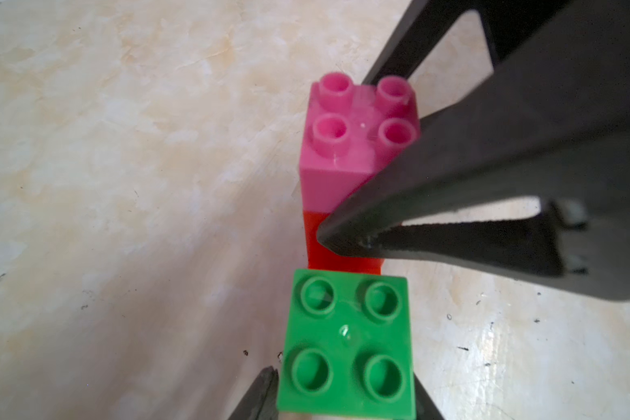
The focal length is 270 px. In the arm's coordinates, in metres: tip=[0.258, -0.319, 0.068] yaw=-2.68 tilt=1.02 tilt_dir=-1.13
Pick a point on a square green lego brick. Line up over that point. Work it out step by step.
Square green lego brick: at (348, 374)
Going straight down, the gripper lands at: (331, 382)
Gap right in the picture ≈ 0.003 m
Gap up in the picture ≈ 0.000 m
Picture right, in the arm's axes = (cos(yaw), sin(yaw)) = (cos(-2.68), sin(-2.68)) = (-0.895, -0.445)
Picture up, in the arm's axes = (-sin(yaw), cos(yaw)) = (0.445, -0.895)
Move = gap right · picture right + gap up · picture up = 0.003 · (-0.895, -0.445) + 0.000 · (0.445, -0.895) = (-0.003, -0.001) m
Goal = tip + move = (0.258, -0.319) + (-0.003, -0.001) = (0.255, -0.320) m
Distance to move = √((-0.003)² + (-0.001)²) = 0.003 m
Lined up already (within 0.02 m)? 0.003 < 0.02, so yes
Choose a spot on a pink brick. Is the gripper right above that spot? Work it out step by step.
Pink brick: at (361, 126)
Going straight down, the gripper lands at: (331, 382)
Gap right in the picture ≈ 0.007 m
Gap up in the picture ≈ 0.053 m
Picture right, in the arm's axes = (cos(yaw), sin(yaw)) = (cos(-2.68), sin(-2.68)) = (-0.895, -0.445)
Picture up, in the arm's axes = (-sin(yaw), cos(yaw)) = (0.445, -0.895)
Move = gap right · picture right + gap up · picture up = 0.007 · (-0.895, -0.445) + 0.053 · (0.445, -0.895) = (0.017, -0.051) m
Goal = tip + move = (0.258, -0.319) + (0.017, -0.051) = (0.275, -0.370) m
Distance to move = √(0.017² + (-0.051)²) = 0.054 m
Lined up (within 0.02 m)? 0.054 ≥ 0.02, so no
